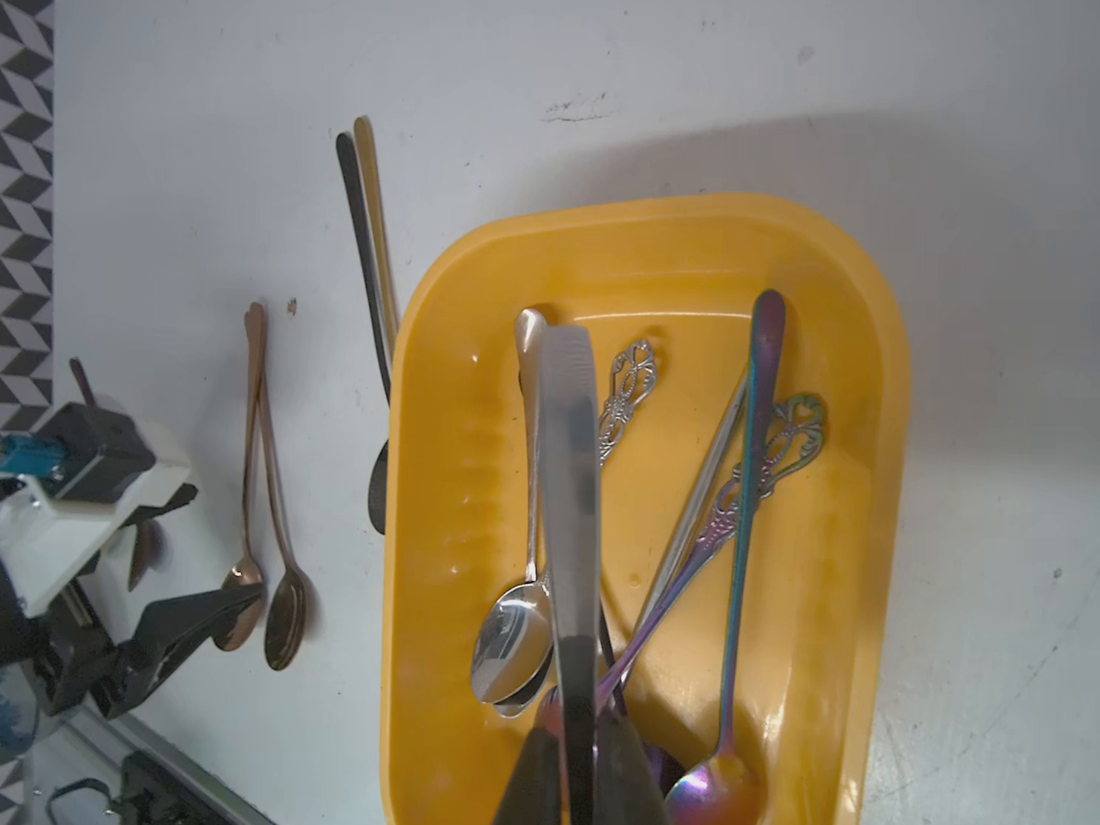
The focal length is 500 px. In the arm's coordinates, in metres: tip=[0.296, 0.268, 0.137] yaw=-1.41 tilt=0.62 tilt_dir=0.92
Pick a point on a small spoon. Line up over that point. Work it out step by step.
Small spoon: pixel (720, 794)
Where the gripper would land: (676, 587)
Gap right in the image ≈ 0.018 m
Gap up in the image ≈ -0.071 m
Image right, in the arm's axes = (cos(yaw), sin(yaw)) = (cos(-1.41), sin(-1.41)) = (0.160, -0.987)
Image up, in the arm's axes = (-sin(yaw), cos(yaw)) = (0.987, 0.160)
Move = gap right × image right + gap up × image up = 0.018 × (0.160, -0.987) + (-0.071) × (0.987, 0.160) = (-0.067, -0.029) m
Goal = tip + move = (0.296, 0.268) + (-0.067, -0.029) = (0.229, 0.239) m
Length of the move = √((-0.067)² + (-0.029)²) = 0.073 m
Lined up before the move (within 0.02 m)? 0.073 ≥ 0.02, so no
